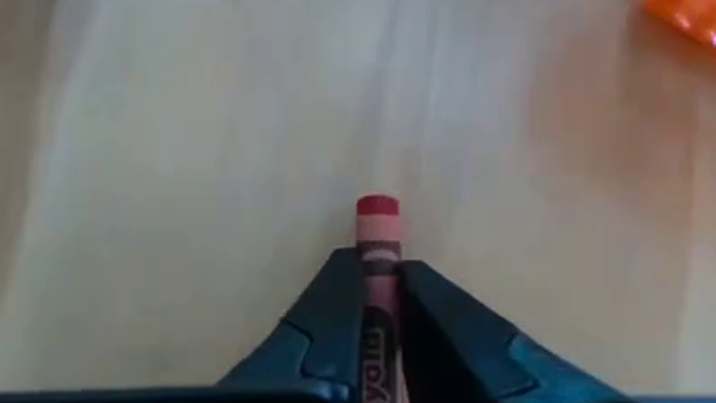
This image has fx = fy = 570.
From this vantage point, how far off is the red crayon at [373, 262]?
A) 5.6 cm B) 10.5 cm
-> B)
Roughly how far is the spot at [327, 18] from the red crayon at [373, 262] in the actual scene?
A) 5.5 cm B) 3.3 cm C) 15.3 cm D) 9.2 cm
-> A)
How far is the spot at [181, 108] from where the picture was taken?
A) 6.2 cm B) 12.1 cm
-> B)
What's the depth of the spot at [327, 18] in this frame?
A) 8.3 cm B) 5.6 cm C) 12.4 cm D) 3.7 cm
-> C)
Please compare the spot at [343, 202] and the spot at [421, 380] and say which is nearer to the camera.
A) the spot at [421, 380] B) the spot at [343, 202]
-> A)
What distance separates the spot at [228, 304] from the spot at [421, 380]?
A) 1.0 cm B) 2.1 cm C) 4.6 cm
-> C)
